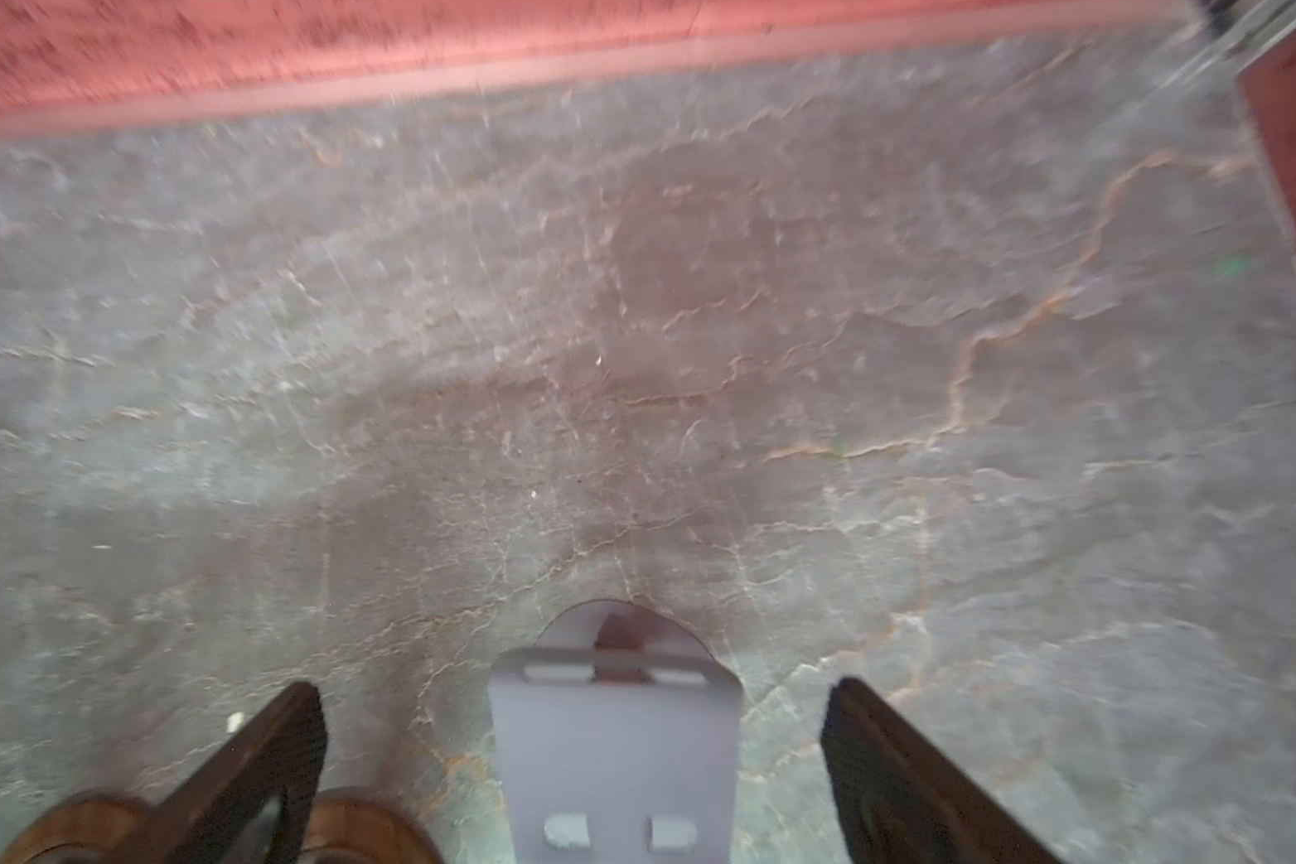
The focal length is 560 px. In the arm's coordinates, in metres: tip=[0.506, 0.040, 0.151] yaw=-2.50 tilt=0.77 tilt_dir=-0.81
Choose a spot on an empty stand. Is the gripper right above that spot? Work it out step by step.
Empty stand: pixel (614, 776)
Where the gripper would land: (576, 683)
Gap right in the image ≈ 0.008 m
Gap up in the image ≈ -0.023 m
Image right, in the arm's axes = (cos(yaw), sin(yaw)) = (cos(-2.50), sin(-2.50)) = (-0.801, -0.598)
Image up, in the arm's axes = (-sin(yaw), cos(yaw)) = (0.598, -0.801)
Move = gap right × image right + gap up × image up = 0.008 × (-0.801, -0.598) + (-0.023) × (0.598, -0.801) = (-0.020, 0.014) m
Target = tip + move = (0.506, 0.040) + (-0.020, 0.014) = (0.486, 0.054) m
Distance to move = √((-0.020)² + 0.014²) = 0.024 m
Lined up (within 0.02 m)? 0.024 ≥ 0.02, so no
